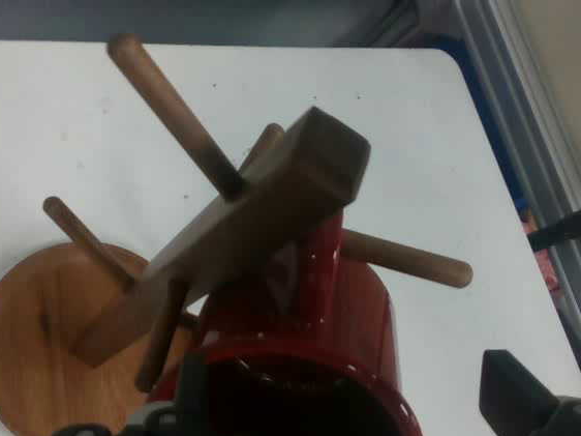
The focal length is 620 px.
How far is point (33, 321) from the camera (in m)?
0.43
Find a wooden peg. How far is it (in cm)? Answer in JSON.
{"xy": [127, 51], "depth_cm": 17.0}
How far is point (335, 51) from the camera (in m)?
0.66
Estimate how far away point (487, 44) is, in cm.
87.5
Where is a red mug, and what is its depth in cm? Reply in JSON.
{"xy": [299, 349], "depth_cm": 20.0}
